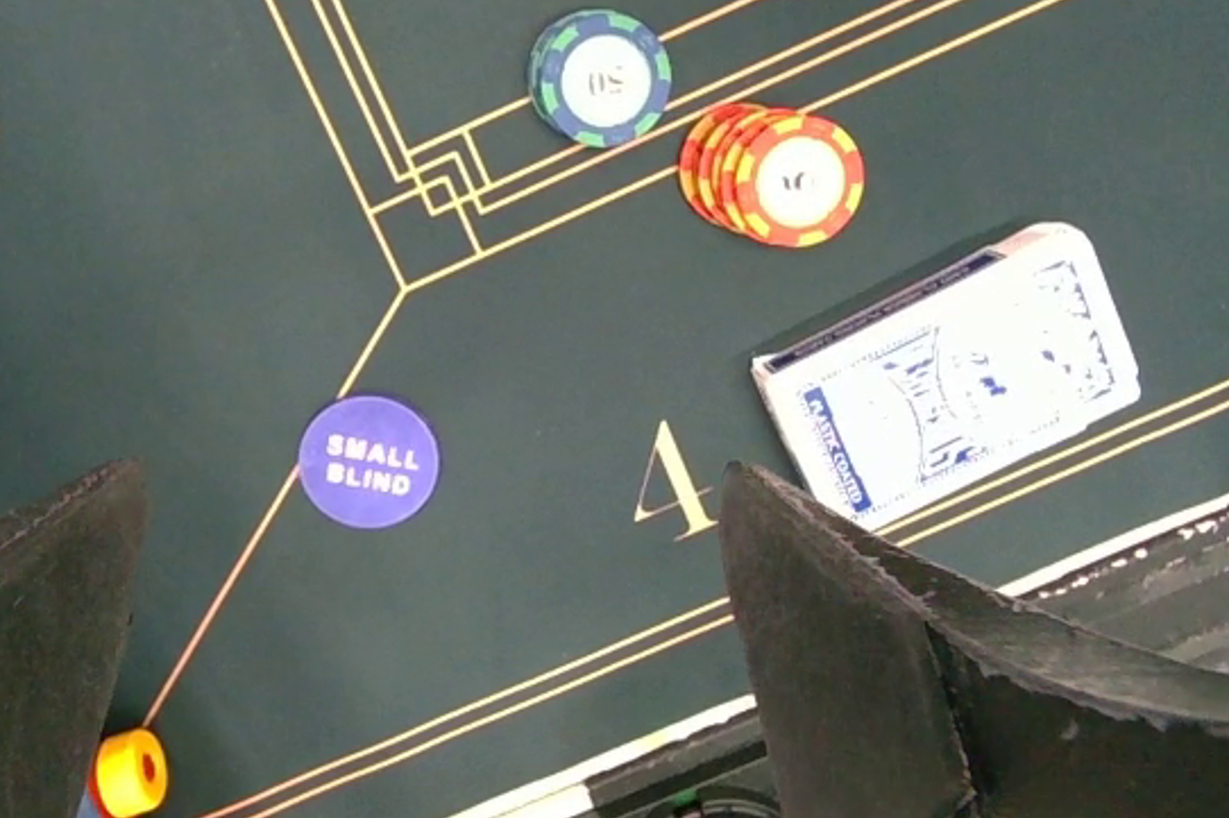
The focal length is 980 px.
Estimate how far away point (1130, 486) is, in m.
0.35
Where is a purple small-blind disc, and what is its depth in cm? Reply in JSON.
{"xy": [366, 456], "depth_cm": 33.1}
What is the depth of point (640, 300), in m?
0.33
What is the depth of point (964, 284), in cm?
31.1
